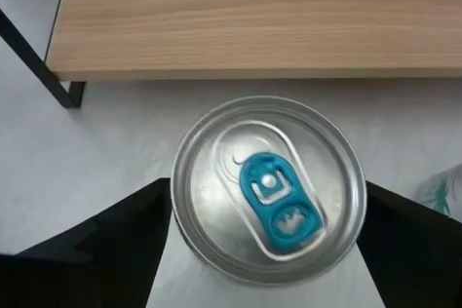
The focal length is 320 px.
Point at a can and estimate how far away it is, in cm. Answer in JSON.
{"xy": [269, 182], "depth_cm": 8.2}
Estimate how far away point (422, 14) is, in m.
0.235
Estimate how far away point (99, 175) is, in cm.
22.2
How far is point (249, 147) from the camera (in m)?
0.086
